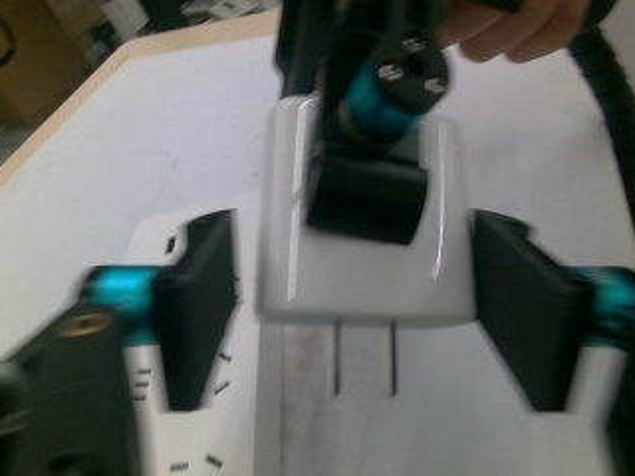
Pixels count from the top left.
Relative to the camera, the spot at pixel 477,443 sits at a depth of 7 in.
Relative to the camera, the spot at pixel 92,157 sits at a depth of 16 in.
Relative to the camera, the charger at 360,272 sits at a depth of 3 in.
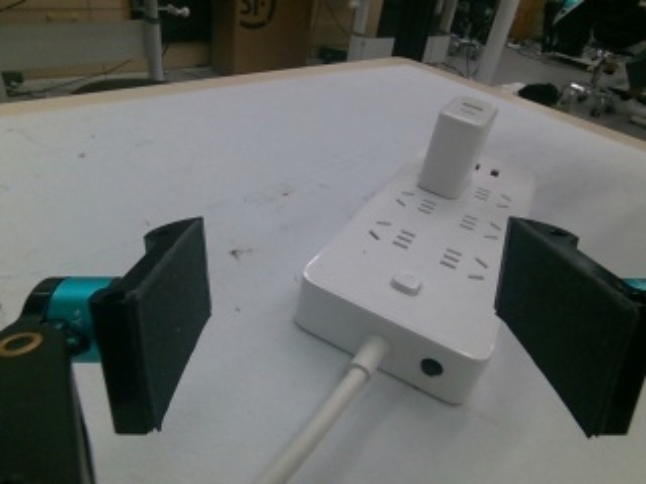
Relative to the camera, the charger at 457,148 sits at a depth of 10 in.
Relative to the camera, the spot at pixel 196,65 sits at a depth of 107 in.
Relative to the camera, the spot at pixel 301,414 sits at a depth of 7 in.
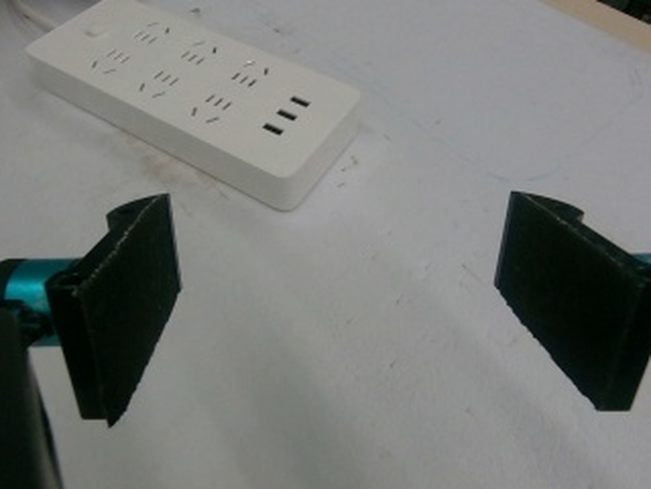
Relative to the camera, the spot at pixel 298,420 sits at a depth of 8 in.
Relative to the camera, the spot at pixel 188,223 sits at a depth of 10 in.
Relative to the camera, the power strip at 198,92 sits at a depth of 10 in.
